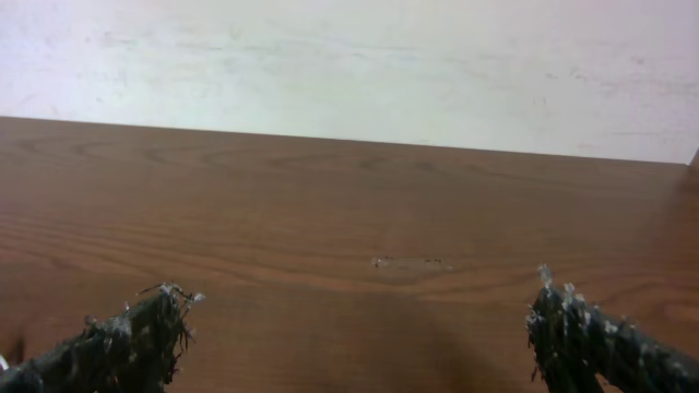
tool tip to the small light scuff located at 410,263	10.8 inches
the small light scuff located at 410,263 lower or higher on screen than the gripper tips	higher
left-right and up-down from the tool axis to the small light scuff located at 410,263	right: 2.5 inches, down: 5.6 inches
